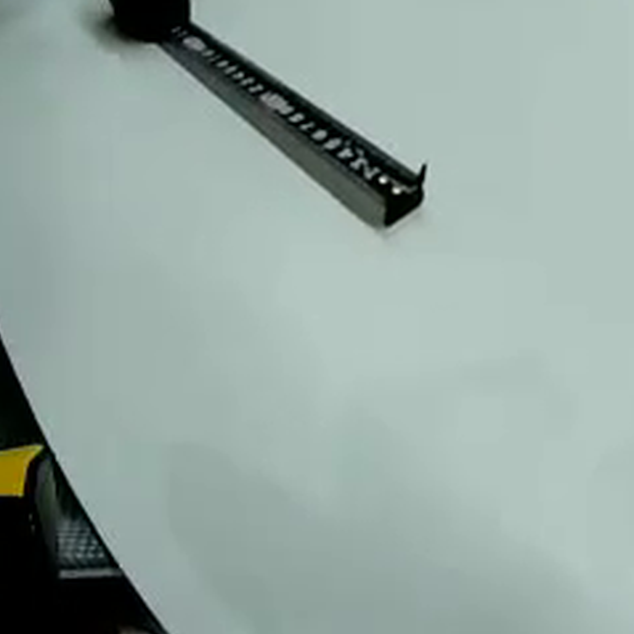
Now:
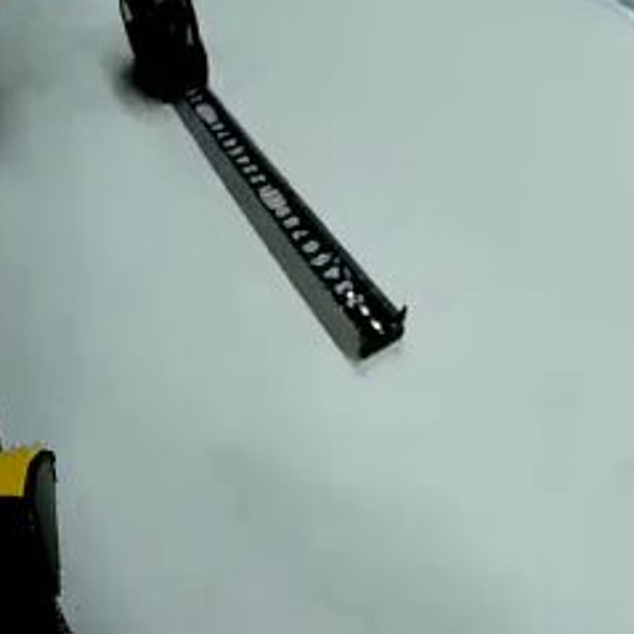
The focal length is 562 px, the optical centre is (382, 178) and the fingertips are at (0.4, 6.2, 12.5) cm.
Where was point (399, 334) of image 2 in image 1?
[419, 198]
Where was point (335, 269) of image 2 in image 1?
[347, 149]
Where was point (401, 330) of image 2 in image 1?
[422, 194]
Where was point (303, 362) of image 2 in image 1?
[321, 236]
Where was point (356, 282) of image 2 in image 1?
[370, 158]
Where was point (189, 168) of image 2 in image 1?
[182, 93]
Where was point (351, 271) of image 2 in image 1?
[364, 149]
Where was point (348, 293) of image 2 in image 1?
[364, 167]
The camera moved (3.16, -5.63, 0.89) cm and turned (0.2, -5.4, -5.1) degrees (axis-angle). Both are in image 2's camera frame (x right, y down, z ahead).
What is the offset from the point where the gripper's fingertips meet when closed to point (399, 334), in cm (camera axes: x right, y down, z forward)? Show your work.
Match in image 1: (419, 198)
Lens distortion: small
Without the rotation = (419, 198) rotated by (-0.2, 5.4, 5.1) degrees = (471, 206)
Parallax in y = 206 - 334 = -128 px
Pixels from centre = 206 - 178 = 28 px
Depth = (focal length * move down - pixels from centre * move ahead) / parallax = (562 * (-5.63) - 28 * 0.89) / (-128) = (-3164.06 - 24.92) / (-128) = -3188.98 / (-128) = 24.9 cm
Right of the camera ~ 0.8 cm
Down from the camera ~ 7.1 cm
From the fingertips = (right, down, depth) - fingertips = (0.8, 7.1, 24.9) - (0.4, 6.2, 12.5) = (0.4, 0.9, 12.4) cm
Would the fingertips close on that exact spot? no
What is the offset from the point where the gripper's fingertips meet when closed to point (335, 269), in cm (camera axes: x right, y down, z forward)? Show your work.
Match in image 1: (347, 149)
Lens distortion: small
Without the rotation = (347, 149) rotated by (-0.2, 5.4, 5.1) degrees = (403, 150)
Parallax in y = 150 - 269 = -119 px
Pixels from centre = 150 - 178 = -28 px
Depth = (focal length * move down - pixels from centre * move ahead) / parallax = (562 * (-5.63) - (-28) * 0.89) / (-119) = (-3164.06 - (-24.92)) / (-119) = -3139.14 / (-119) = 26.4 cm
Right of the camera = (x - centre x) * depth / focal length = (335 - 382) * 26.4 / 562 = -2.2 cm
Down from the camera = (y - centre y) * depth / focal length = (269 - 178) * 26.4 / 562 = 4.3 cm
From the fingertips = (right, down, depth) - fingertips = (-2.2, 4.3, 26.4) - (0.4, 6.2, 12.5) = (-2.6, -1.9, 13.9) cm
Would the fingertips close on that exact spot? no
